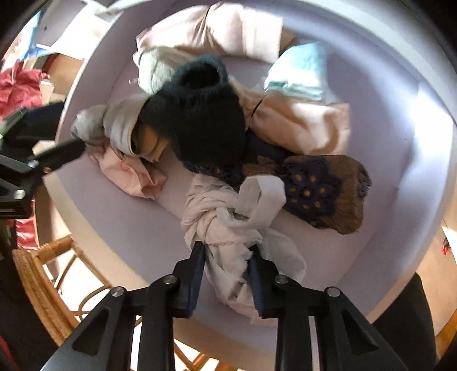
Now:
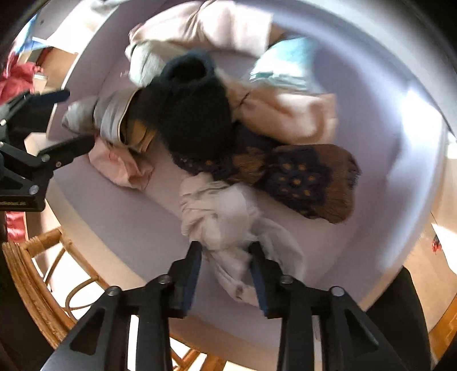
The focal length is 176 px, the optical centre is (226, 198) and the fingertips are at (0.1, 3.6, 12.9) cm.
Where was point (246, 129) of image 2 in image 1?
[258, 138]
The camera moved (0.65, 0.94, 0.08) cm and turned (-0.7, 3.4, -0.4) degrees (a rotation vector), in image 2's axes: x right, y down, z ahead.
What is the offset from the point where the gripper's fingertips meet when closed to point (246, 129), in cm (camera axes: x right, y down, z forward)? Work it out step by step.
Same point in image 1: (258, 138)
Lens distortion: too large to triangulate
Estimated depth ~ 12.6 cm
Right of the camera ~ 1.5 cm
Down from the camera ~ -5.3 cm
Offset = (right, down, depth) - fingertips = (1.5, -5.3, 12.6) - (0.1, 3.6, 12.9) = (1.4, -8.9, -0.3) cm
Between the fingers? no
